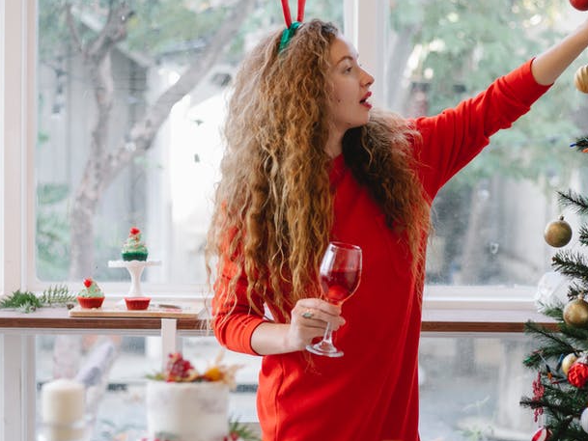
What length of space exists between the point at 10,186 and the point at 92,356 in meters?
0.66

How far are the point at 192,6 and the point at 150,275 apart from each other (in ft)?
3.18

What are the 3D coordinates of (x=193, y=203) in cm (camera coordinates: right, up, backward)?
(-36, 6, -353)

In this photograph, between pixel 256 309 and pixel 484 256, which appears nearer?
pixel 256 309

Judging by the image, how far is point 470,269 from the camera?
11.4 feet

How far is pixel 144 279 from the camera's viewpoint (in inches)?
141

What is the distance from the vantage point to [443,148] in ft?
7.03

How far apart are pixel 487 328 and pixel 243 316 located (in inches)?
51.4

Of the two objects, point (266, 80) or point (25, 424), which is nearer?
point (266, 80)

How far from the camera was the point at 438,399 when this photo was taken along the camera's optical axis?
11.3 ft

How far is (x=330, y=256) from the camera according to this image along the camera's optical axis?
1.49 meters

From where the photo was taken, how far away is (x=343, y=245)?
1.50 m

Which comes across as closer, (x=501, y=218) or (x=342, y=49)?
(x=342, y=49)

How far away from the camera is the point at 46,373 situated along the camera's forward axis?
11.6ft

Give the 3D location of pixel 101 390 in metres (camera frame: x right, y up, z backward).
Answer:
(-0.69, -0.61, -3.55)

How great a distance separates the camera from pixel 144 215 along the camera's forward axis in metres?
3.53

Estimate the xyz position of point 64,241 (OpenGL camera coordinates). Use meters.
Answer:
(-0.82, -0.08, -3.53)

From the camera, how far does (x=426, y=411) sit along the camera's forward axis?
3451mm

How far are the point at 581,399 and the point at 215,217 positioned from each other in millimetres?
880

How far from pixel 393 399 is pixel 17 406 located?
191 centimetres

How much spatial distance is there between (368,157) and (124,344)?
1.79m
